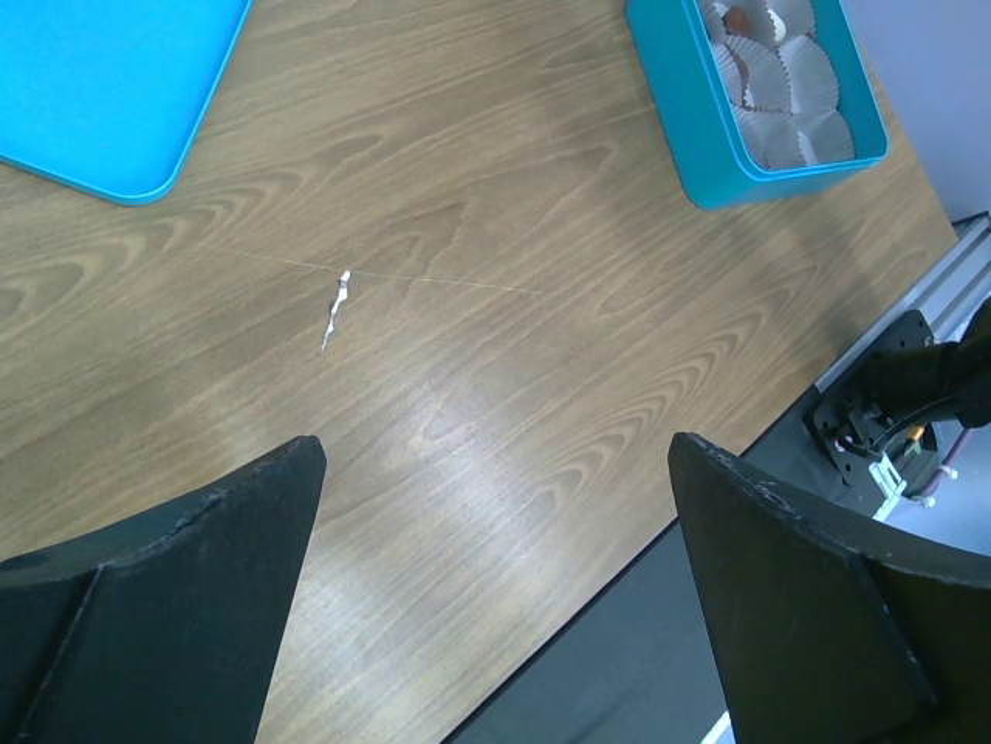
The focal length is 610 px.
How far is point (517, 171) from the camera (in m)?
0.407
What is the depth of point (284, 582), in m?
0.124
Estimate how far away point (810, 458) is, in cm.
47.7
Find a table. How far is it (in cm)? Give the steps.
Position in the image: (465, 357)
Opposite edges: (218, 94), (646, 540)
Apparent size = sqrt((646 - 218)^2 + (540 - 94)^2) = 618 px
True size ≈ 37.2 cm
Depth = focal length * true size / apparent size = 610 * 37.2 / 618 = 36.7 cm
